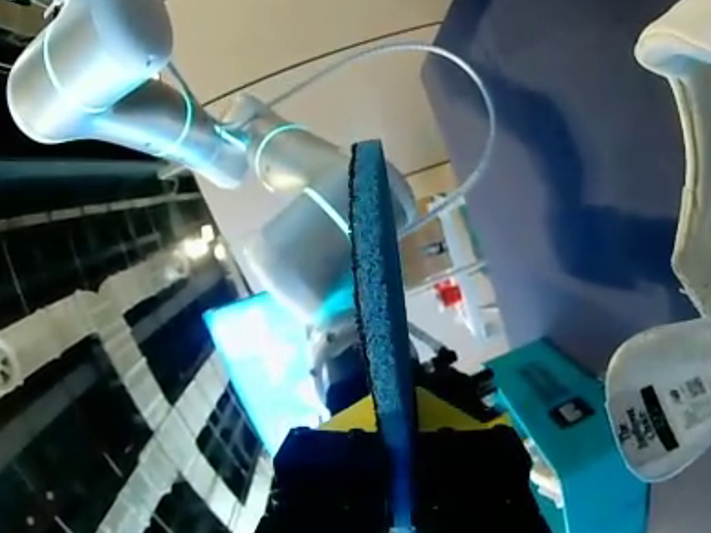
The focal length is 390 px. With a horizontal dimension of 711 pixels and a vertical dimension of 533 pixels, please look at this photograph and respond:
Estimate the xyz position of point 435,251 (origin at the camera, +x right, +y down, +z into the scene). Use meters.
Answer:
(0.381, -0.069, 1.830)

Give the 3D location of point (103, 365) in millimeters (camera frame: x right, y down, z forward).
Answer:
(-3056, 1215, 3845)

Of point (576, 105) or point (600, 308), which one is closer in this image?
point (576, 105)

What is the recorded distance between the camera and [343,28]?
6.189 feet

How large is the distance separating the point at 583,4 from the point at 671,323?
315 mm

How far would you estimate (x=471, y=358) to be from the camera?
2.604 m

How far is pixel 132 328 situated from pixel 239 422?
8.204 feet

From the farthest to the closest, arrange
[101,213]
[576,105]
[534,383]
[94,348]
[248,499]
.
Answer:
[248,499], [101,213], [94,348], [534,383], [576,105]

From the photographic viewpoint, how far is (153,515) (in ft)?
11.333

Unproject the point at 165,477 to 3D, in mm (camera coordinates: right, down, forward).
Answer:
(-2485, 2681, 3990)

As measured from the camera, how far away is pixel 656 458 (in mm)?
112

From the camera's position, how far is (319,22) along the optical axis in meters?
1.872

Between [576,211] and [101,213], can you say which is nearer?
[576,211]

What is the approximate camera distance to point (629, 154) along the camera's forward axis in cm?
27.4

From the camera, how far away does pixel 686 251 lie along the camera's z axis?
131mm

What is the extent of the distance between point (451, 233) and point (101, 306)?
444.6cm

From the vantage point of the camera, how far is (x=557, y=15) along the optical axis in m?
0.283

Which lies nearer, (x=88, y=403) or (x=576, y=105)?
(x=576, y=105)

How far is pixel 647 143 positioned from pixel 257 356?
5.220ft

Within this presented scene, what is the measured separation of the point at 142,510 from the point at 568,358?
15.839 feet

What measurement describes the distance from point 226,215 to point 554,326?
6.528ft

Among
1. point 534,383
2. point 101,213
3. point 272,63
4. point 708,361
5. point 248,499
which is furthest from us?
point 248,499

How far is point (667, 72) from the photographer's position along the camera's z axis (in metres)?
0.106
